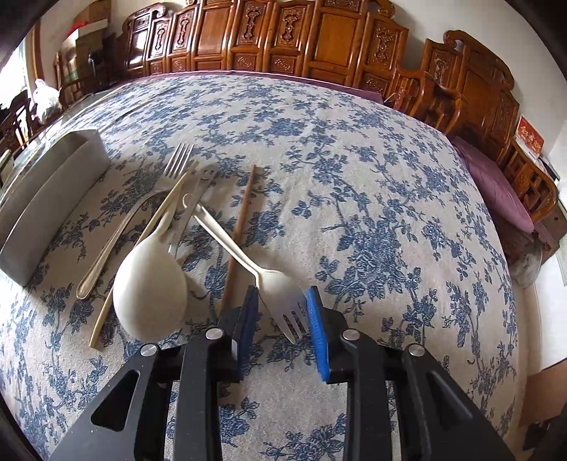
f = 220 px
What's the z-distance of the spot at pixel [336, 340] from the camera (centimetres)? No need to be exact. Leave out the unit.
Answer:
8
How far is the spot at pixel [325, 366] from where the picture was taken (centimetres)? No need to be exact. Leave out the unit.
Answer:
7
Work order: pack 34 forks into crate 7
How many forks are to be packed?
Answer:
34 forks
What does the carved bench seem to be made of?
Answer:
wood
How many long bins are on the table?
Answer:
just one
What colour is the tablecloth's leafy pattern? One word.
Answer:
Blue
